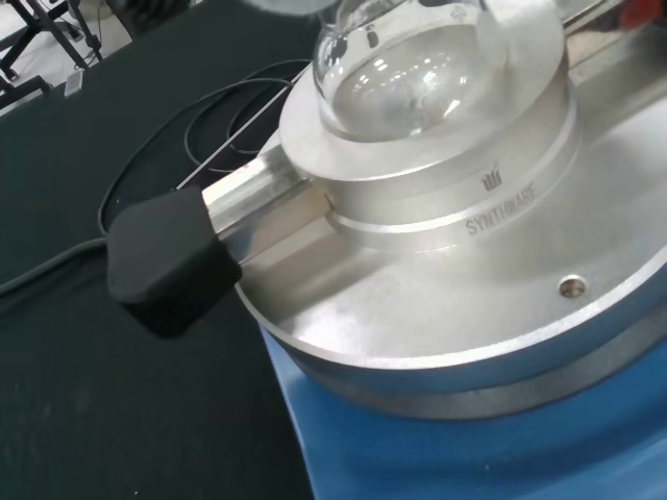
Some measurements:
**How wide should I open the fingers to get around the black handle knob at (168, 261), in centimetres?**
about 3.0 cm

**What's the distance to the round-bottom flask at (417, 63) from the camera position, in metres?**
about 0.161 m

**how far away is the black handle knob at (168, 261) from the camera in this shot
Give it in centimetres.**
about 16.2 cm

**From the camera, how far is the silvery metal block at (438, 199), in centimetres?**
about 15.0 cm

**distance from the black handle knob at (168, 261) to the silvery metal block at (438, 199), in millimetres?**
about 69 mm

